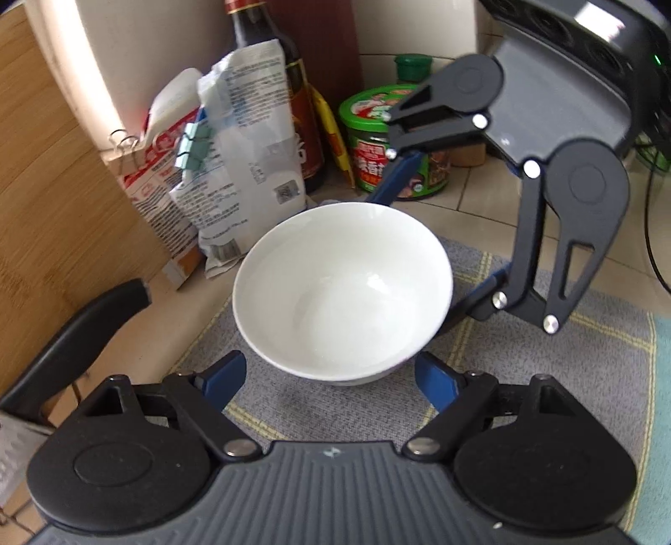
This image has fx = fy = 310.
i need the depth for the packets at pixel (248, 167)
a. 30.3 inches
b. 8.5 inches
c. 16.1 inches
b

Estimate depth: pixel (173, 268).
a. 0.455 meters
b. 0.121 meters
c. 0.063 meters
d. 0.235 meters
d

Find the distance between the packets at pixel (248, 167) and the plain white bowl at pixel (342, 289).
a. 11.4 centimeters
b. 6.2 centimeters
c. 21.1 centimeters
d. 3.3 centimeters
a

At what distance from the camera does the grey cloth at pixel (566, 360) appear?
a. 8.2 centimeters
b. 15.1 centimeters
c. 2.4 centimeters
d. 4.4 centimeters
b

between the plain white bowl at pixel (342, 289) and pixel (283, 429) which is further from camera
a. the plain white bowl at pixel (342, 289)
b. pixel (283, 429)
a

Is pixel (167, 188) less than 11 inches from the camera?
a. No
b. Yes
b

